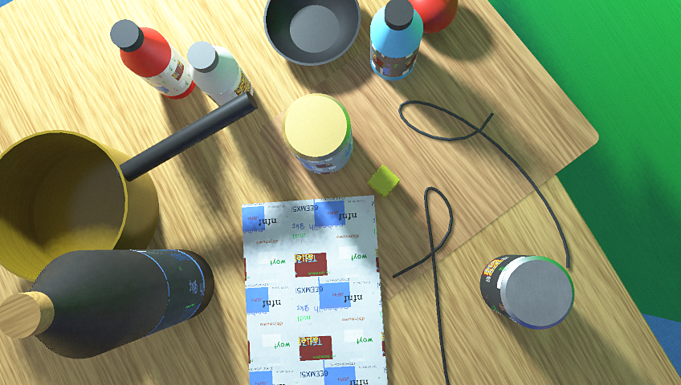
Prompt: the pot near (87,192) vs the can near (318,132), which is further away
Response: the pot

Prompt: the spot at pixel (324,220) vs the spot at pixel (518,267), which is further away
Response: the spot at pixel (324,220)

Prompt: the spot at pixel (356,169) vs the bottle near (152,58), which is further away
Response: the spot at pixel (356,169)

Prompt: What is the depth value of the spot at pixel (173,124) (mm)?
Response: 692 mm

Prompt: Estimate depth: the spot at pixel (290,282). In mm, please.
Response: 651 mm

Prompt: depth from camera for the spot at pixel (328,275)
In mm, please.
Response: 650 mm

